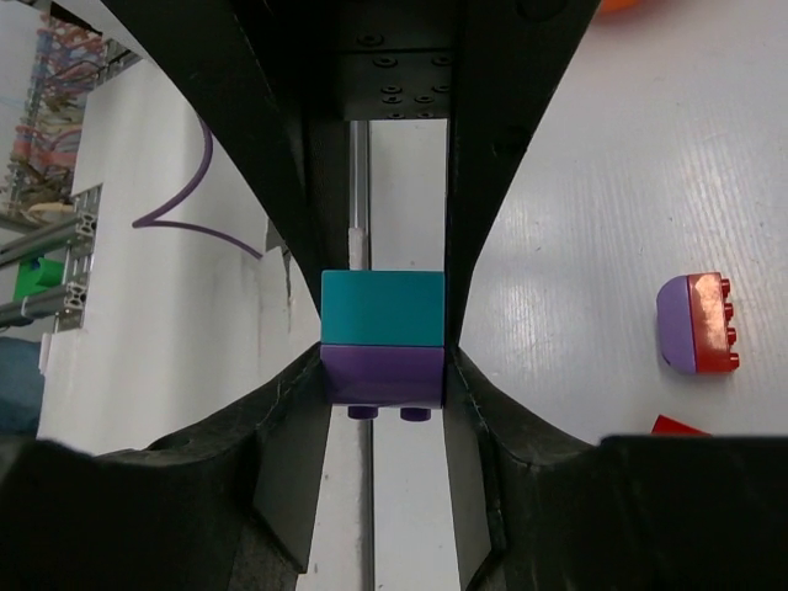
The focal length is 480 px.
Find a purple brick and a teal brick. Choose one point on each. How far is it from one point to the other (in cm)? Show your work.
Purple brick: pixel (365, 376), depth ≈ 12.3 cm
Teal brick: pixel (392, 308), depth ≈ 12.1 cm
Offset across the image ≈ 1.9 cm
Depth offset = 12.3 - 12.1 = 0.2 cm
Distance = √(offset across the image² + depth offset²) = √(1.9² + 0.2²) = 1.9 cm
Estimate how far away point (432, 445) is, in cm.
40.8
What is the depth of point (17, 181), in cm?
181.5
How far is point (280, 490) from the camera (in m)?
0.085
